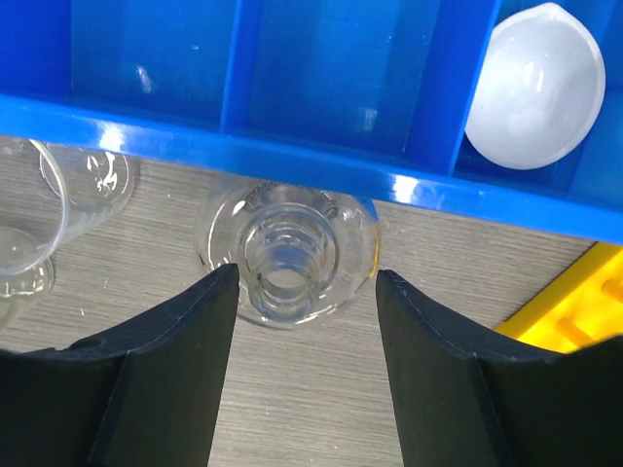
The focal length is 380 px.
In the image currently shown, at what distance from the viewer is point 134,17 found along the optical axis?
0.168 meters

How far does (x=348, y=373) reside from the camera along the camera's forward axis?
0.765 ft

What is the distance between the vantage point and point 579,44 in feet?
0.521

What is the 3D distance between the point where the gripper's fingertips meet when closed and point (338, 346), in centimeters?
9.4

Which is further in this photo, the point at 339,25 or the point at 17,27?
the point at 339,25

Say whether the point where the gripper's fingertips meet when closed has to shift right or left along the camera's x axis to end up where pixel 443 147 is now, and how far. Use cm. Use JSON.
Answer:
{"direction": "right", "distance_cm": 5.2}

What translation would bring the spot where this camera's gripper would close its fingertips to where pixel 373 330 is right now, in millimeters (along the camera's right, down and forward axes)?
(38, 40, 76)

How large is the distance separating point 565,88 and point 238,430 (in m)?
0.258

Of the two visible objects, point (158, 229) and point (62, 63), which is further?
point (158, 229)

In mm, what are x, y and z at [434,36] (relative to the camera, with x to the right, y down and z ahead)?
(56, -91, 175)

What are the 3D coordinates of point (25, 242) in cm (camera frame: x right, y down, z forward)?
(-15.1, 0.5, 19.9)

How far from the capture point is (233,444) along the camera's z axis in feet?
0.800

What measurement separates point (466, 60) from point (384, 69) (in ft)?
0.167

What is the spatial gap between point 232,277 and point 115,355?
7.6 cm

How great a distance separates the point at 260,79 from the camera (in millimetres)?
178

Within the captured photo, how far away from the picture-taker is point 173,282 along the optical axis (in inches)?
8.26

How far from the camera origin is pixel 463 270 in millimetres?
217

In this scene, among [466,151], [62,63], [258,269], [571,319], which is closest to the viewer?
[258,269]

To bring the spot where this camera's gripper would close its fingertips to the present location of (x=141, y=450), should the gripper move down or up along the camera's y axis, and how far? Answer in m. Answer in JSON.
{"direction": "down", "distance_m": 0.023}

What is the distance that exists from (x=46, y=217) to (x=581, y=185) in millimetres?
267

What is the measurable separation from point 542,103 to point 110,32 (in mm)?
195

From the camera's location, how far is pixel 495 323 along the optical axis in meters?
0.229

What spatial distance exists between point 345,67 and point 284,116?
1.42 inches

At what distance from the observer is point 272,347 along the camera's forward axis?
22.5 cm

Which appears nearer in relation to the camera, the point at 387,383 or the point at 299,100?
the point at 299,100

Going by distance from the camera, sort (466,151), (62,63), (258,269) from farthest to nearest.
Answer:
(466,151) → (62,63) → (258,269)

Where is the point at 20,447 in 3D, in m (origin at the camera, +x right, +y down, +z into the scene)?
(-0.034, 0.025, 0.044)
